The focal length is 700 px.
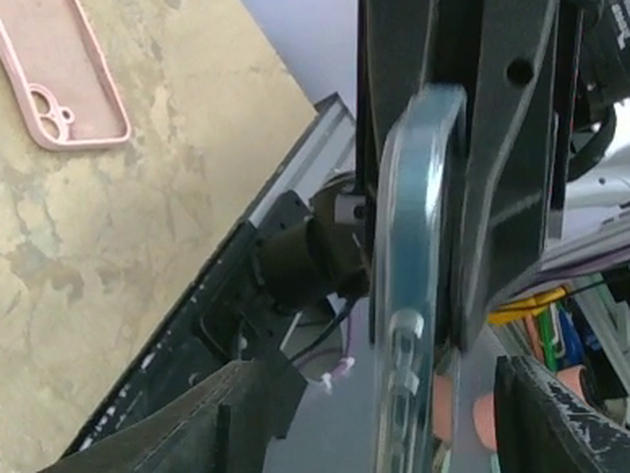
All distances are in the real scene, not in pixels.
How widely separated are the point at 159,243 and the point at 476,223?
38.1 cm

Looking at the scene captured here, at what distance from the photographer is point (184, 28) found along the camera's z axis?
0.639 m

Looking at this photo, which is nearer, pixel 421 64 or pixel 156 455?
pixel 156 455

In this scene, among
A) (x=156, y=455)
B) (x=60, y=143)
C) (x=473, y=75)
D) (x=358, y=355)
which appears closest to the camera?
(x=156, y=455)

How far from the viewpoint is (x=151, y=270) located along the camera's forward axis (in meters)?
0.503

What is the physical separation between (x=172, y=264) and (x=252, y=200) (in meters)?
0.125

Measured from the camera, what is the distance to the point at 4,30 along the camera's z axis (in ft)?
1.537

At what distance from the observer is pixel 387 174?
0.124m

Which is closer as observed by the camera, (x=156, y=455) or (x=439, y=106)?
(x=156, y=455)

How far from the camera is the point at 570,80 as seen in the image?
0.722 feet

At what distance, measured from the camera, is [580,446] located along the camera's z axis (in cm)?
8.8

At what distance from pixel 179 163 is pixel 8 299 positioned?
19.0 centimetres

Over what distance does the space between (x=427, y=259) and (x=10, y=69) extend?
41.6 centimetres

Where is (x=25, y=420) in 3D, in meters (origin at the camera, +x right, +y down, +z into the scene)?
(-0.152, 0.098, 0.394)

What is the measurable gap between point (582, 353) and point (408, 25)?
93.0 centimetres

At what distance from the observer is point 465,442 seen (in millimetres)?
741

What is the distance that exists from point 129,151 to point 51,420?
0.204 meters

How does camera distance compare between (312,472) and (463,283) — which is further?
(312,472)

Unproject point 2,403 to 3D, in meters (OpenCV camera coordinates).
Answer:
(-0.160, 0.088, 0.389)

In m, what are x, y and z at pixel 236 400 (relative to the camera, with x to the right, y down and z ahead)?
(-0.013, 0.028, 0.124)

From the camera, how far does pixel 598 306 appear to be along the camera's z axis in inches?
52.50

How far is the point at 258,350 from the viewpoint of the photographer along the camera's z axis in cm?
54.5

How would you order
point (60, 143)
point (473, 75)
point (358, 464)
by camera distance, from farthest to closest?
point (358, 464), point (60, 143), point (473, 75)
